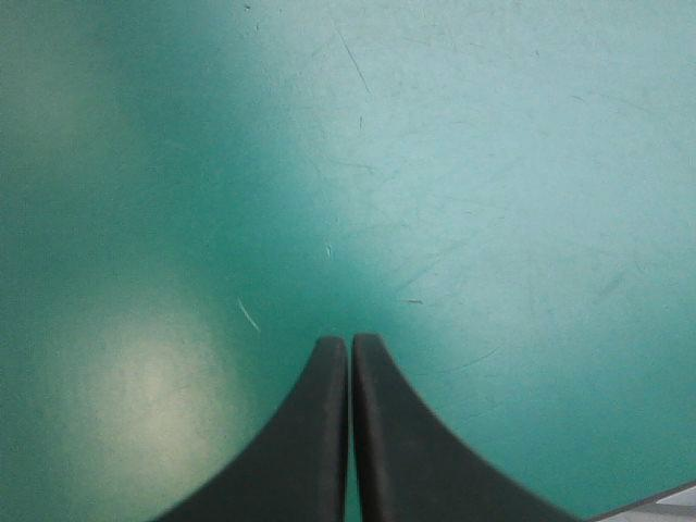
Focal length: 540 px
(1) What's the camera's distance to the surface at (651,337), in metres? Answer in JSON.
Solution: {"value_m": 0.275}
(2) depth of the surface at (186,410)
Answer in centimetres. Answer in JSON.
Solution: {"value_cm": 28.0}
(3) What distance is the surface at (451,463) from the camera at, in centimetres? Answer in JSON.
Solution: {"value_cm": 7.0}
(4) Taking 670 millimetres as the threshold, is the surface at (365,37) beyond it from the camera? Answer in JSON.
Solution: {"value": false}
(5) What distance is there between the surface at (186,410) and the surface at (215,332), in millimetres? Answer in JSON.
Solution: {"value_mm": 42}
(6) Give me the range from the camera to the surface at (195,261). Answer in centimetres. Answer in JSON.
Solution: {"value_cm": 28.7}
